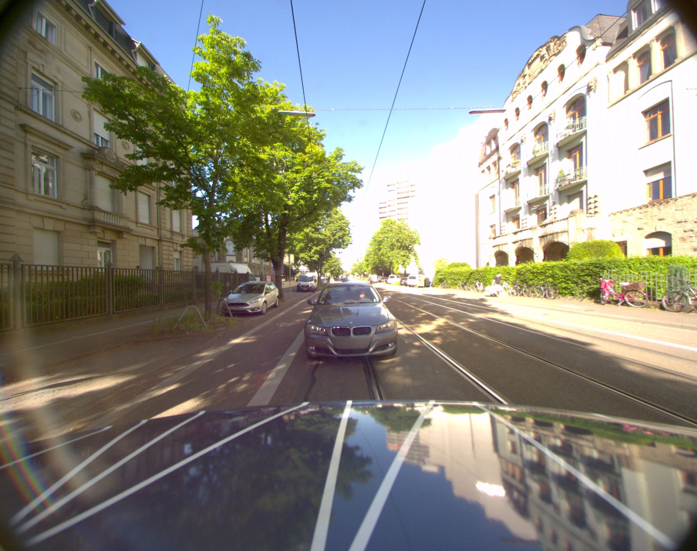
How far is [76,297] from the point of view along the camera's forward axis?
9.19 m

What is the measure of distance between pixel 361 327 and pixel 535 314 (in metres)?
9.24

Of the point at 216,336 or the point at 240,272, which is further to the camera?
the point at 240,272

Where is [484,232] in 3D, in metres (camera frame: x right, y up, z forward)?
(16.63, 5.71, 30.25)

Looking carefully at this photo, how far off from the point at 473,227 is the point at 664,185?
71.9ft

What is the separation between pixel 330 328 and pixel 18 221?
16.3 metres

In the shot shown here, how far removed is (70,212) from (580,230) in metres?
30.2

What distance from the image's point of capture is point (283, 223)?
51.7 feet

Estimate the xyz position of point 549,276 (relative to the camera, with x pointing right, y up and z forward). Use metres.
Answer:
(11.01, 0.09, 13.50)

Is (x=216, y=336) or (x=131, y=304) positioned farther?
(x=131, y=304)

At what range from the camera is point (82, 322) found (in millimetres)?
8084

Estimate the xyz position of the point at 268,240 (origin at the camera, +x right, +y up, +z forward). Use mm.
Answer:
(-5507, 2590, 16627)

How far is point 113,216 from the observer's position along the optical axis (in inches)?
592

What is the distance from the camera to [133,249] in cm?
1692

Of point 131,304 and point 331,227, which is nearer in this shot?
point 131,304

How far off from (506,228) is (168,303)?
96.0ft

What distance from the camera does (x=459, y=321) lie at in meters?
8.66

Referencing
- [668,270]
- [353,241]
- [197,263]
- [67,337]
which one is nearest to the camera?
[67,337]

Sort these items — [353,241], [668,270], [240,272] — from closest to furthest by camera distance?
[668,270], [240,272], [353,241]

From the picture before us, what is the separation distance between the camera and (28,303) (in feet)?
23.6

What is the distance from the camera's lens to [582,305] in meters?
11.4

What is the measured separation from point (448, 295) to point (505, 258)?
1001 cm

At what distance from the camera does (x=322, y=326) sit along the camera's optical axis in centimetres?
443
